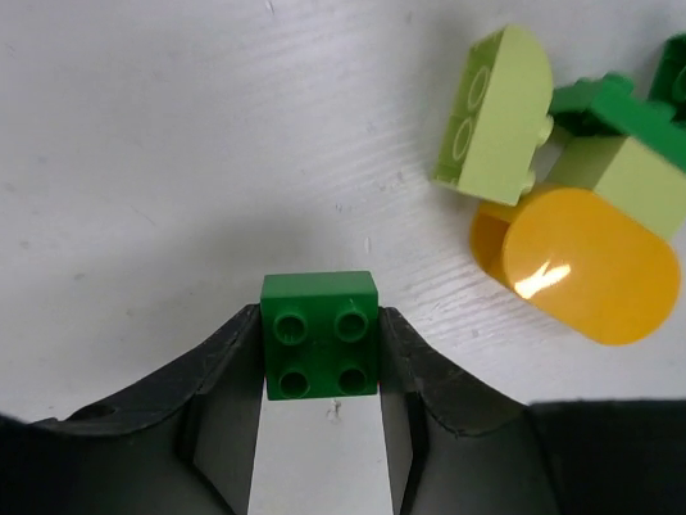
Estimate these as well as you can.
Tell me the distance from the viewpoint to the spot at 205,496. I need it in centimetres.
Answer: 8.3 cm
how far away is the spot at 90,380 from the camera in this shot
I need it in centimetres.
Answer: 18.1 cm
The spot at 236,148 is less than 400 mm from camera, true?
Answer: Yep
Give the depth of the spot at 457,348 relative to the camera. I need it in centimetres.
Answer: 19.1 cm
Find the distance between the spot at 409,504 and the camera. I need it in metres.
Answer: 0.087 m
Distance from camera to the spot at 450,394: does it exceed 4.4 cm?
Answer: Yep
